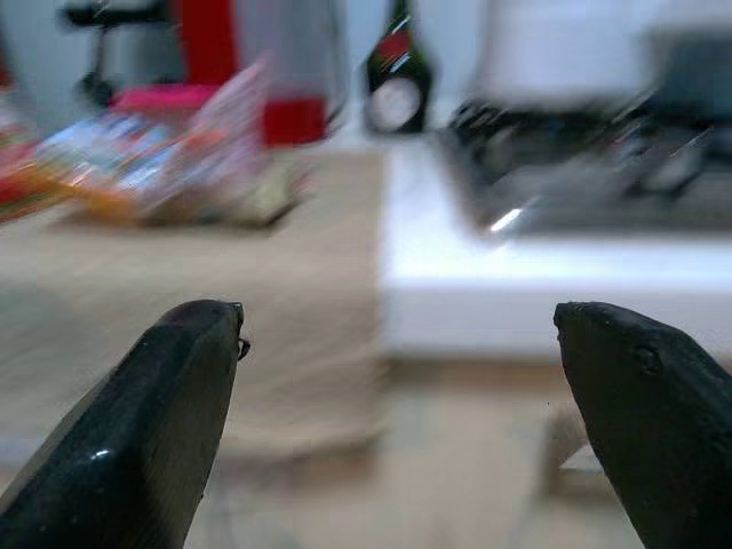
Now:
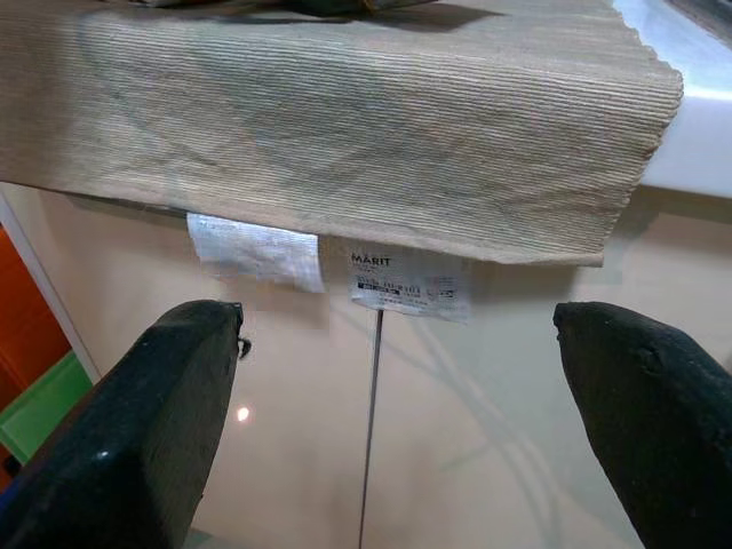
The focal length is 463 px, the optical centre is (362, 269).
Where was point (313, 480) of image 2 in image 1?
out of view
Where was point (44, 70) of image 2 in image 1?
out of view
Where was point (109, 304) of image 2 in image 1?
out of view
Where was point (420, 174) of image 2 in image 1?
hidden
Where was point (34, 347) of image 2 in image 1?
out of view
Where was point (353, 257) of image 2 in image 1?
hidden
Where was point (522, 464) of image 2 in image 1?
out of view
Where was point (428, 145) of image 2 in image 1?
hidden
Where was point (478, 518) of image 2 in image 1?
out of view
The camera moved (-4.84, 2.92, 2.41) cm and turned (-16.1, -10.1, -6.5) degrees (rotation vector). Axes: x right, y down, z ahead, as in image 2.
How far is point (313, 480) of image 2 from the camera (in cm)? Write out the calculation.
Match in image 1: out of view, so can't triangulate
Depth by eye ≈ 46.4 cm
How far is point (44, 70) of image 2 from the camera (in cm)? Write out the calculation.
Match in image 1: out of view, so can't triangulate
Depth by eye ≈ 21.5 cm
